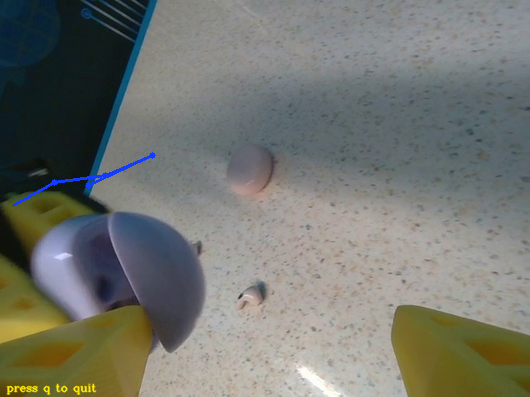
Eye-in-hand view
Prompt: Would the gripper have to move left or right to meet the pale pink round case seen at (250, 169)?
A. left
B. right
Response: A.

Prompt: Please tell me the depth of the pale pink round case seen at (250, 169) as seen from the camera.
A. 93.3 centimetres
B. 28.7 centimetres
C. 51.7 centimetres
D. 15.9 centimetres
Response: B.

